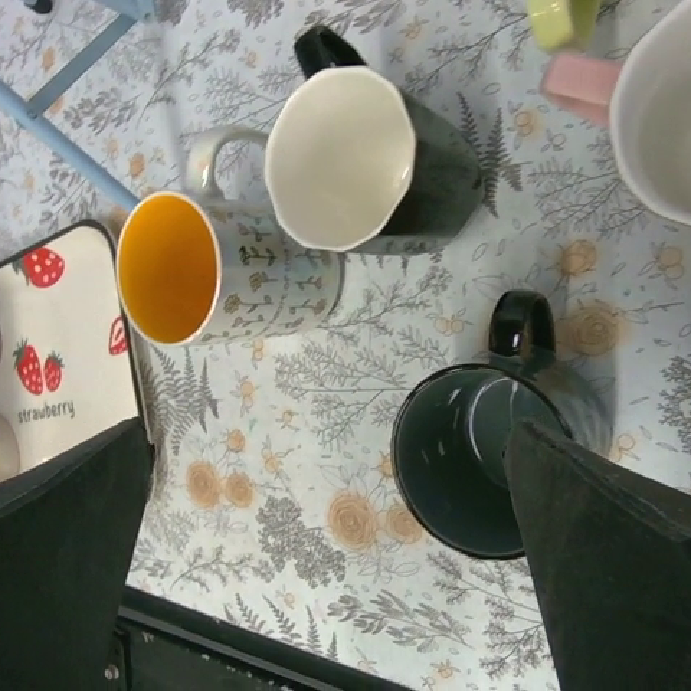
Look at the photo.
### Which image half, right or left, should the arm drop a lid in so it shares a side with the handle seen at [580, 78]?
Right

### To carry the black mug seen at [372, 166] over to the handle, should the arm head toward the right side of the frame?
Yes

